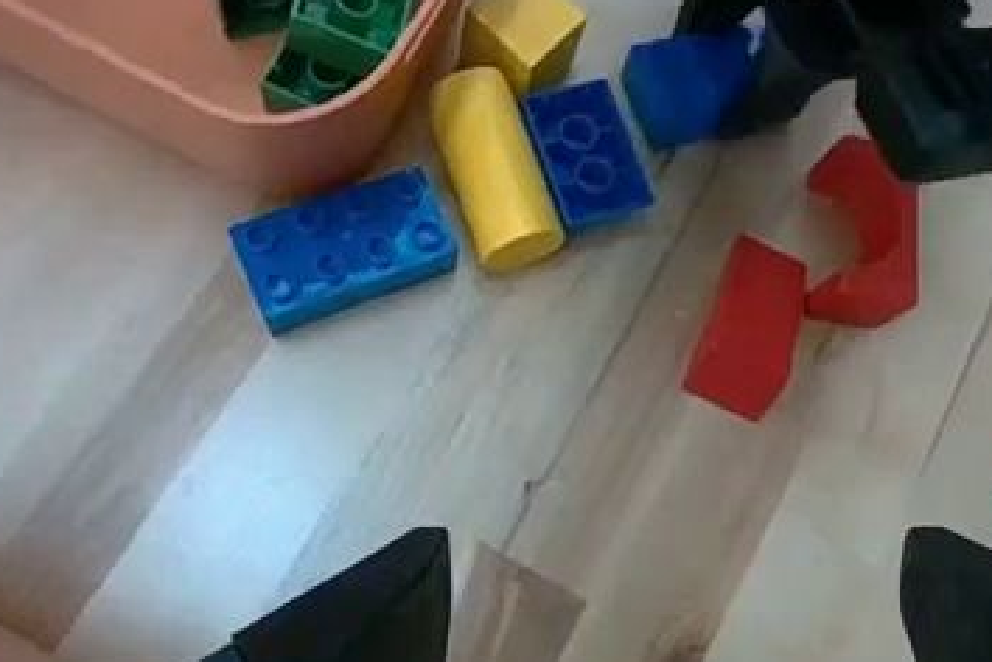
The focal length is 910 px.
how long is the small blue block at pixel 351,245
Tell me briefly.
It's 6 cm long.
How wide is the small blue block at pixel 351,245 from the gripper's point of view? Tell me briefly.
Approximately 4 cm.
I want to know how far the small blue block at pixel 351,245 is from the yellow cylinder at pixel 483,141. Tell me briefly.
About 5 cm apart.
